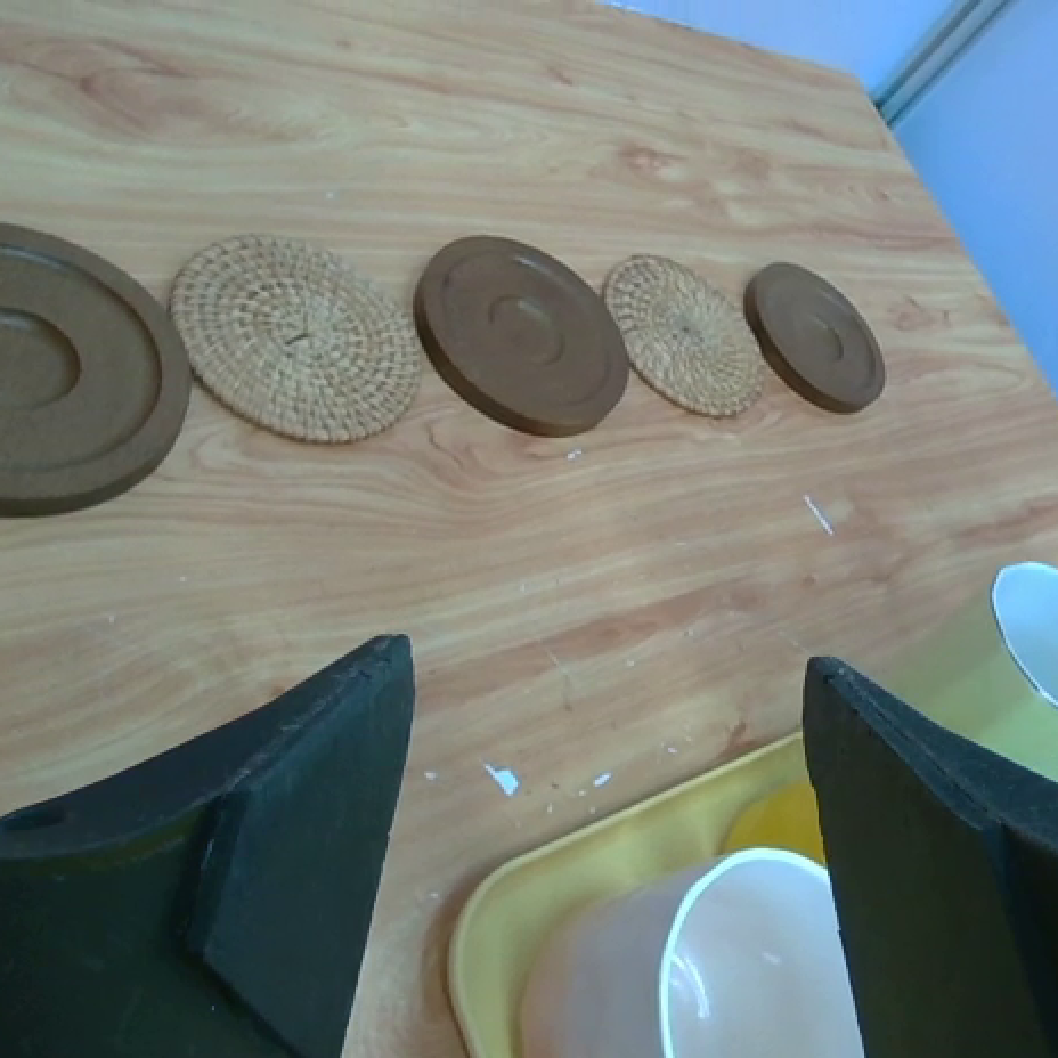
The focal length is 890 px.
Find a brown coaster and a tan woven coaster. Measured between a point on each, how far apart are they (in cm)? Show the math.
Brown coaster: at (26, 365), depth ≈ 29.2 cm
Tan woven coaster: at (299, 343), depth ≈ 35.6 cm
Difference in the image plane ≈ 7.3 cm
Depth difference = 35.6 - 29.2 = 6.4 cm
Distance = √(difference in the image plane² + depth difference²) = √(7.3² + 6.4²) = 9.7 cm
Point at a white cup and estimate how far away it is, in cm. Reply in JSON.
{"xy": [703, 981], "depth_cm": 30.7}
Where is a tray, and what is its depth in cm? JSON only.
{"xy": [673, 831], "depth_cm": 35.0}
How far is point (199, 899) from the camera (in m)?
0.074
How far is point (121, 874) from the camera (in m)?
0.062
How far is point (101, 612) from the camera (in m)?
0.277
